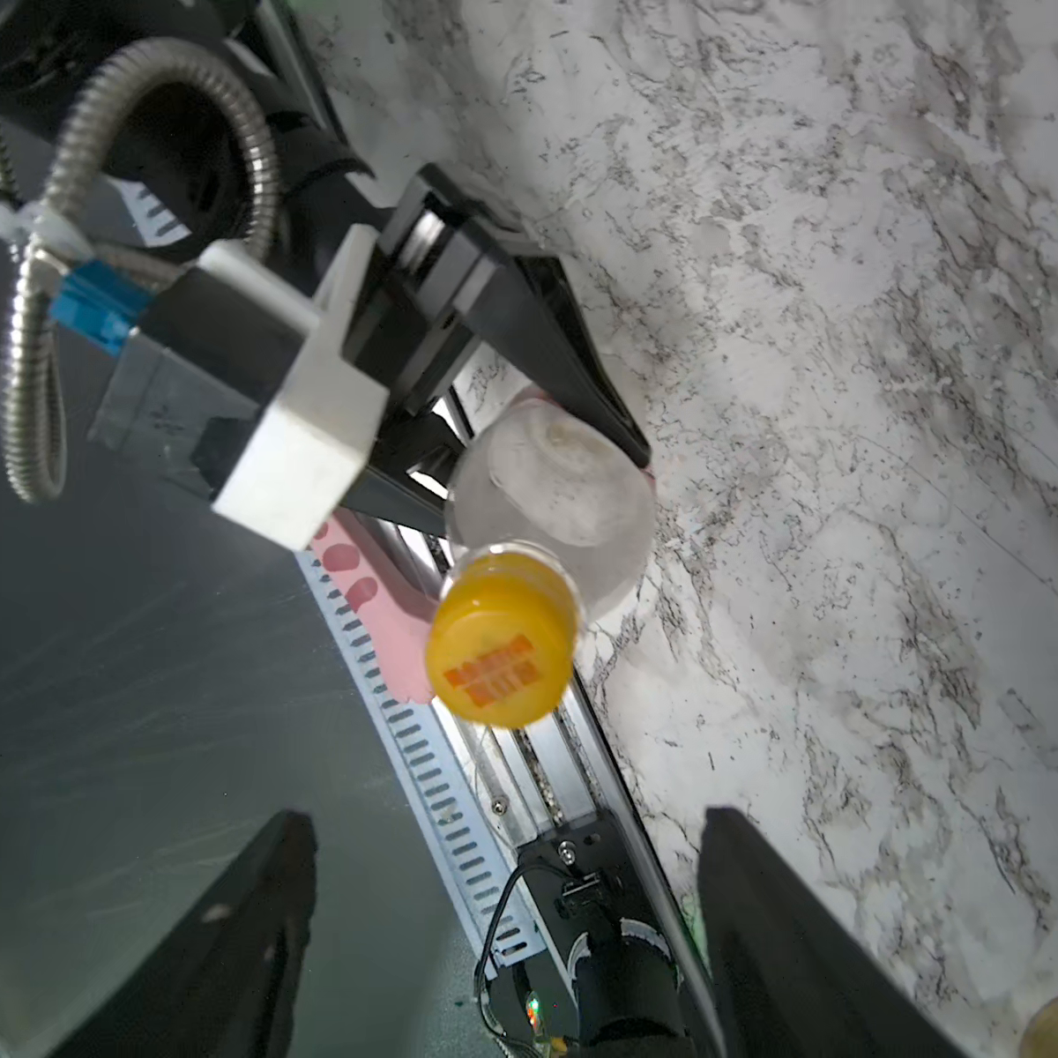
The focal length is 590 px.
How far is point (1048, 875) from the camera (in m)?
0.37
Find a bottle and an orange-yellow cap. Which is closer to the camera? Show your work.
Bottle: pixel (552, 501), depth ≈ 16.4 cm
Orange-yellow cap: pixel (505, 622), depth ≈ 10.6 cm
Comparison: 10.6 < 16.4
Closer: orange-yellow cap
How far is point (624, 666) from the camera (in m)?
0.37
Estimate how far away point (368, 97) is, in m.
0.33
